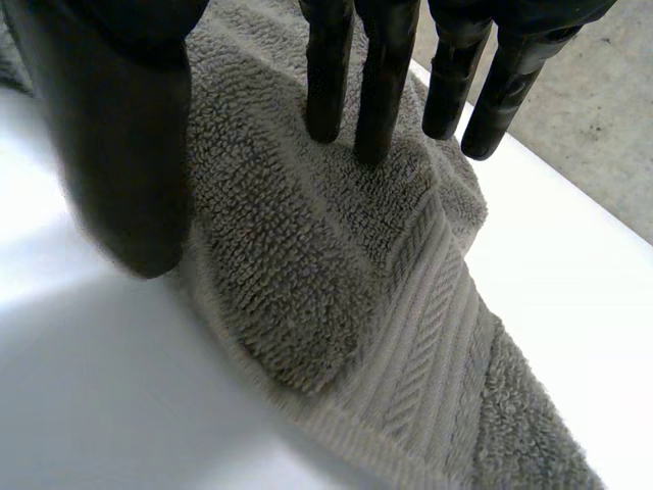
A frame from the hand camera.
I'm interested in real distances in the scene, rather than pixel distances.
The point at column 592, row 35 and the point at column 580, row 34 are 15 mm apart.
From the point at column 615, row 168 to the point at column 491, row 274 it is 366 mm.
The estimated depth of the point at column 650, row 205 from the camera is 564 mm.
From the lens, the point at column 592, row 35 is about 556 mm away.
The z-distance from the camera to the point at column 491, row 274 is 370 mm.
